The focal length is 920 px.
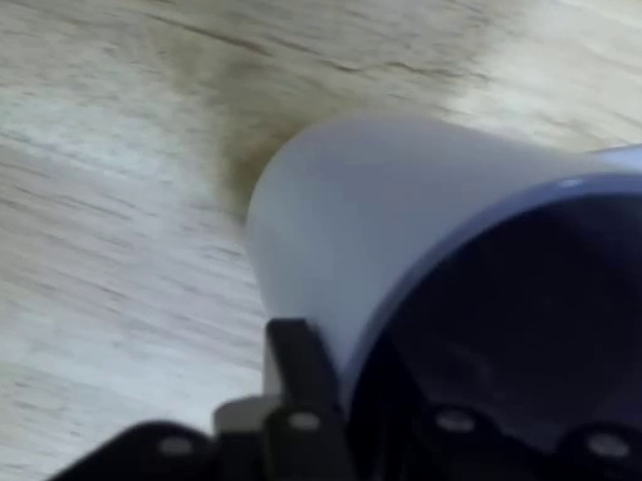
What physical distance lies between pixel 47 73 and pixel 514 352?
0.16 m

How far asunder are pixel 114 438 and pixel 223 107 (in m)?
0.18

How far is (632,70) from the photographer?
317 mm

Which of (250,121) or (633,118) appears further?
(633,118)

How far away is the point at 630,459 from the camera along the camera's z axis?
4.88 inches

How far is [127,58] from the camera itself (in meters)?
0.28

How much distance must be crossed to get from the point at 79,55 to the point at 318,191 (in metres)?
0.10

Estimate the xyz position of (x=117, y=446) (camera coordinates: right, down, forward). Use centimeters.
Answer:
(-2.7, 2.7, 11.7)

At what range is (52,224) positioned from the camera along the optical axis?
28.6 centimetres

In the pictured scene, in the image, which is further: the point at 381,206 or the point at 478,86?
the point at 478,86

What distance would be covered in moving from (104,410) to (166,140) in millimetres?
97

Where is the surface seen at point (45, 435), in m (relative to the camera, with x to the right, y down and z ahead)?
(-0.095, 0.068, 0.307)

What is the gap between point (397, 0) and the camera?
0.958 ft

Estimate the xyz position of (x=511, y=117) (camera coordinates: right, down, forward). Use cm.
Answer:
(6.0, -3.9, 31.2)

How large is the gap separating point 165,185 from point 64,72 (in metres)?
0.05

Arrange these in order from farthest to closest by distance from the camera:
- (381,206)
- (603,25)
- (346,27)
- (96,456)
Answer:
1. (603,25)
2. (346,27)
3. (381,206)
4. (96,456)

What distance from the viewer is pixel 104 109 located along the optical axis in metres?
0.28

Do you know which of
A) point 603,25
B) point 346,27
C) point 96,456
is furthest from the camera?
point 603,25

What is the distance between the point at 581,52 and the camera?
1.021 ft

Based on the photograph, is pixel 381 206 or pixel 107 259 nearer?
pixel 381 206

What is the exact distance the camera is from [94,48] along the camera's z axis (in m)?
0.27

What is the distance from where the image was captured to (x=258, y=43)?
0.936ft

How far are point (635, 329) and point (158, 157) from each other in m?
0.15
